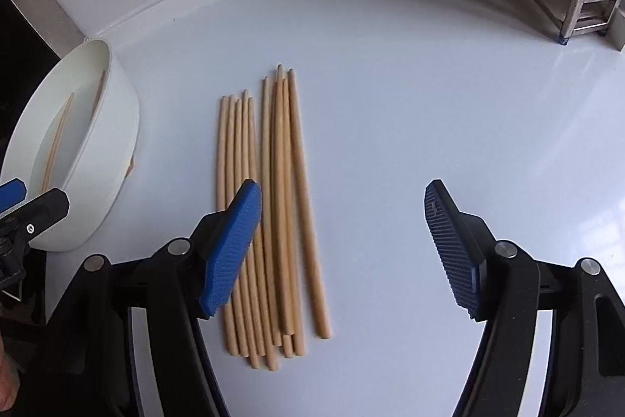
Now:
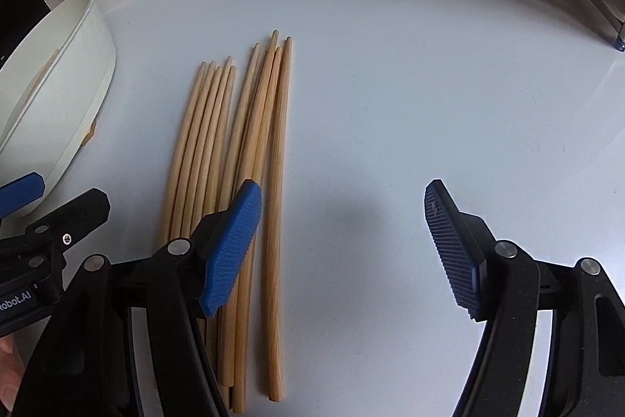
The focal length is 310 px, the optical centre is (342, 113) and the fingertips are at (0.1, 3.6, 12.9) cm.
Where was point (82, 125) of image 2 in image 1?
[123, 160]
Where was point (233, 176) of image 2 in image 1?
[269, 194]
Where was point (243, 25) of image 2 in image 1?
[246, 59]
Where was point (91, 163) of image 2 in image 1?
[135, 193]
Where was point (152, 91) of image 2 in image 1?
[182, 126]
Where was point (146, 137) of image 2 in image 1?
[183, 167]
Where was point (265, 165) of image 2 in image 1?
[293, 183]
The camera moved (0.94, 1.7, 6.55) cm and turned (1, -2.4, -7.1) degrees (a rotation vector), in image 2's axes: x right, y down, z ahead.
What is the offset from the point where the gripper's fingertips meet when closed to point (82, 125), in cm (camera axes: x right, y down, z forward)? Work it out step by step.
Same point in image 1: (123, 160)
Lens distortion: too large to triangulate
Estimated depth: about 19.7 cm
Right of the camera: about -22.6 cm
Down from the camera: about 1.1 cm
From the fingertips = (right, down, depth) - fingertips = (-22.6, 1.1, 19.7) - (0.1, 3.6, 12.9) = (-22.7, -2.5, 6.8) cm
Between the fingers? no
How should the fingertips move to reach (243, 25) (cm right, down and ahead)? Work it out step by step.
Same point in image 1: (246, 59)
Lens distortion: too large to triangulate
Estimated depth: about 26.0 cm
Right of the camera: about -8.9 cm
Down from the camera: about -7.9 cm
From the fingertips = (right, down, depth) - fingertips = (-8.9, -7.9, 26.0) - (0.1, 3.6, 12.9) = (-9.0, -11.5, 13.1) cm
Between the fingers? no
